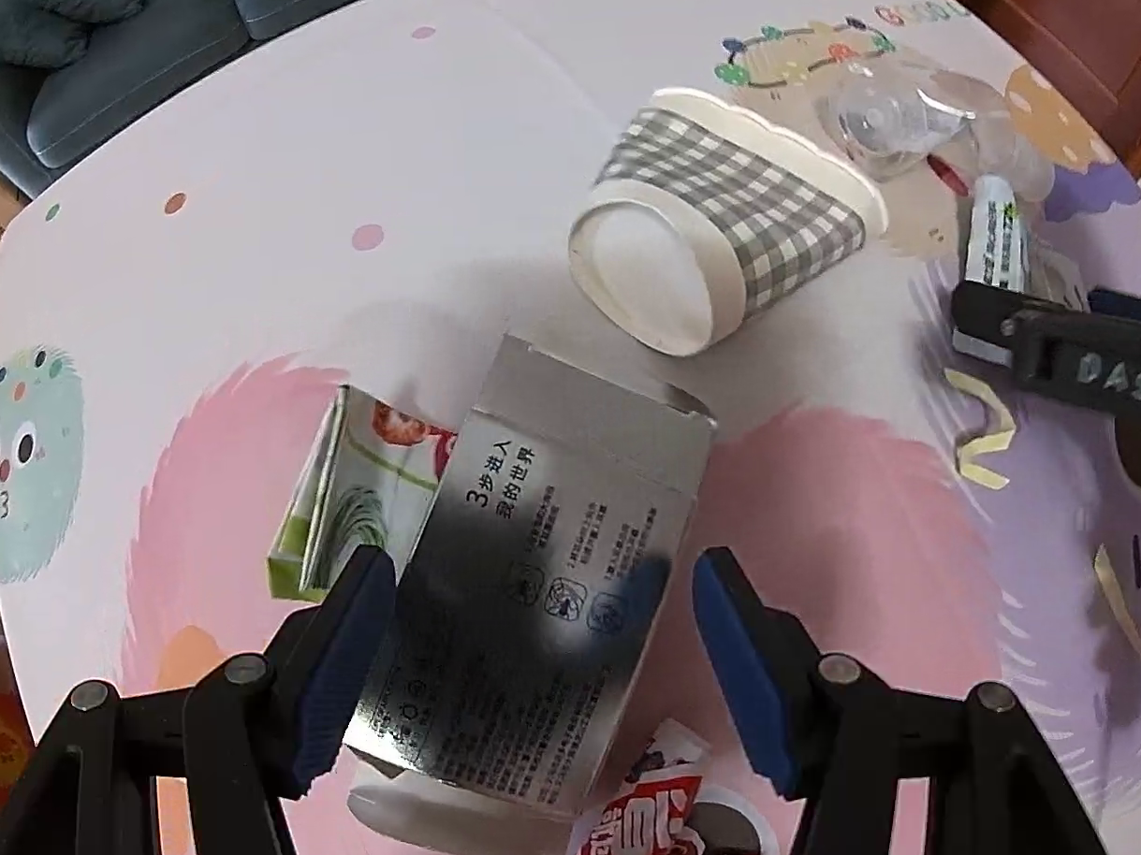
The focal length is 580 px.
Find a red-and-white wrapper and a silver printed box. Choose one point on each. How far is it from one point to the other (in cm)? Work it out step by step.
Red-and-white wrapper: pixel (626, 832), depth ≈ 11.1 cm
Silver printed box: pixel (533, 586), depth ≈ 12.2 cm
Difference across the image ≈ 6.8 cm
Depth difference = 12.2 - 11.1 = 1.1 cm
Distance = √(difference across the image² + depth difference²) = √(6.8² + 1.1²) = 6.9 cm
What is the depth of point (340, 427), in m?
0.159
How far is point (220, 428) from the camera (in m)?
0.184
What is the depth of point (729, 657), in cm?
9.4
